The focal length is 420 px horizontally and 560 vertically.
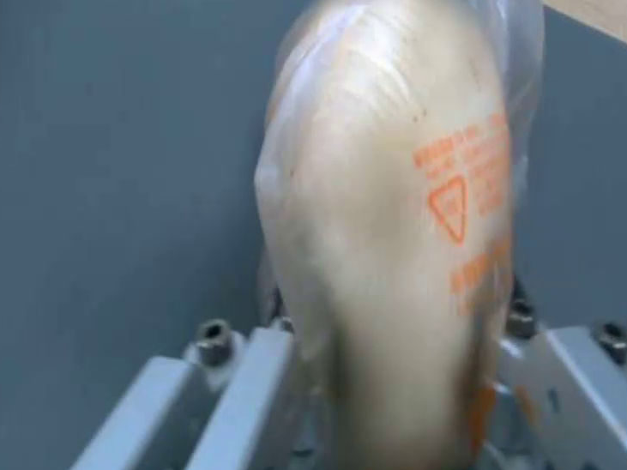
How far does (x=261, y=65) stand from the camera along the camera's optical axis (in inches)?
6.15

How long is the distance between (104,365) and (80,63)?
90 mm

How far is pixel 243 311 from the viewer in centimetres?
12.4

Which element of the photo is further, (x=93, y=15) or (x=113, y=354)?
(x=93, y=15)

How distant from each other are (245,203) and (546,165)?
102 millimetres

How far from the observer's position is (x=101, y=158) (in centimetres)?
14.3

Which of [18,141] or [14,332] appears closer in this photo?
[14,332]

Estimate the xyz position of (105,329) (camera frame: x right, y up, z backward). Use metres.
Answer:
(-0.057, -0.020, -0.120)

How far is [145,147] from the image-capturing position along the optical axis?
144mm

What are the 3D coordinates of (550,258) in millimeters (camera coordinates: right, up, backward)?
(72, -5, -120)

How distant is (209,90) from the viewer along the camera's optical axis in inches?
5.97

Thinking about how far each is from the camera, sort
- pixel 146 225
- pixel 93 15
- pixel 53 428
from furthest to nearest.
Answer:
1. pixel 93 15
2. pixel 146 225
3. pixel 53 428

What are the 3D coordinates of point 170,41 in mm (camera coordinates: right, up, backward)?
(-54, 55, -161)

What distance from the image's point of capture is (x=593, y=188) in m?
0.13

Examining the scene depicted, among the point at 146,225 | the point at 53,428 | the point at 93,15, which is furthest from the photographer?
the point at 93,15

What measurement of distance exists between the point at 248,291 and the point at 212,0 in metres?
0.10

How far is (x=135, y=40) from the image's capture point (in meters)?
0.16

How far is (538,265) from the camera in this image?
0.390ft

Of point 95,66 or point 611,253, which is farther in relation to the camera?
point 95,66

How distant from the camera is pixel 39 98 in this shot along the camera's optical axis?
5.99 inches

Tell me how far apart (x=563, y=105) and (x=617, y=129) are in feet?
0.07

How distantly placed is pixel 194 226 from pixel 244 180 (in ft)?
0.07

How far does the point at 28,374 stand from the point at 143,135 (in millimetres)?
64
